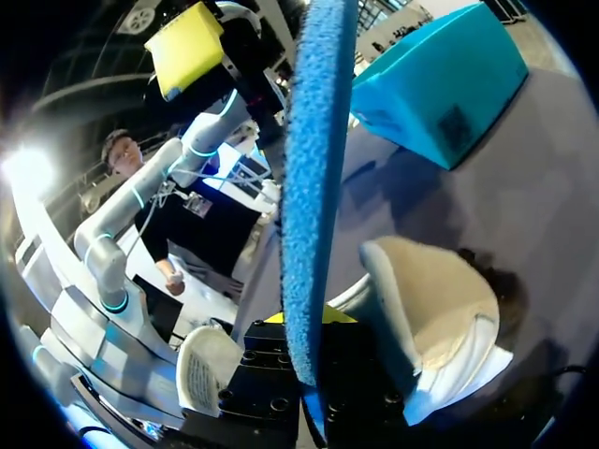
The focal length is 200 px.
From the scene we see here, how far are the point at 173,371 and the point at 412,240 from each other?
90.8 centimetres

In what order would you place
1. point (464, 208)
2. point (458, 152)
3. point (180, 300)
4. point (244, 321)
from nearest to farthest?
point (464, 208) → point (458, 152) → point (244, 321) → point (180, 300)

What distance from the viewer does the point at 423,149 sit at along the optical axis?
223 millimetres

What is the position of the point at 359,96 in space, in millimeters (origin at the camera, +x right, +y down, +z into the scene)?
(75, -209, 252)

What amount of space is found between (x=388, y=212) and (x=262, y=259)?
507 millimetres

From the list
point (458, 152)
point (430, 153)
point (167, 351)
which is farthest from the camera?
point (167, 351)

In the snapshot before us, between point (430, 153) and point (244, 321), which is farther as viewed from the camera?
point (244, 321)

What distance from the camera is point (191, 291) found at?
8.478 feet

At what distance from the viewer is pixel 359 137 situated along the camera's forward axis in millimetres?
550

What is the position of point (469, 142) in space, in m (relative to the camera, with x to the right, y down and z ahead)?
(0.193, -0.107, 0.166)

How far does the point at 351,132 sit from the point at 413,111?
56.1 cm

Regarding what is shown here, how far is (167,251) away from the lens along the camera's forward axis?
71.8cm

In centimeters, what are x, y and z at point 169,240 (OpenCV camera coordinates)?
(-65.5, 5.0, 73.6)

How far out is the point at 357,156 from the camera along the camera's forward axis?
0.469 meters

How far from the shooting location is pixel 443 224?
0.561ft

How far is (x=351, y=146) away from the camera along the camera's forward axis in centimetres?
56.0

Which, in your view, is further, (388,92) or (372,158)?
(372,158)

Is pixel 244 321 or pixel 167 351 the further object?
pixel 167 351

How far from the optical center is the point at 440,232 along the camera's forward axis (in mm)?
170

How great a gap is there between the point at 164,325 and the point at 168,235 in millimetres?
1969

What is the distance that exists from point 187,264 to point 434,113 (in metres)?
3.346

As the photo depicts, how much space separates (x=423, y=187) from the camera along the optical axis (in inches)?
8.78

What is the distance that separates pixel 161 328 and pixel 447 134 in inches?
113.50
